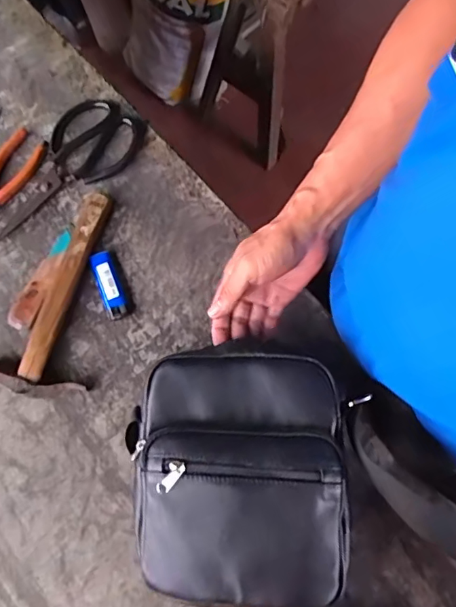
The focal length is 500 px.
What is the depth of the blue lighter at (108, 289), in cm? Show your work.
Opposite edges: (99, 251), (122, 317)
True size ≈ 7.8 cm
Size in pixels = √((122 - 99)² + (317 - 251)²) = 70 px
Distance = focal length · true size / size in pixels = 500 · 7.8 / 70 = 55.7 cm
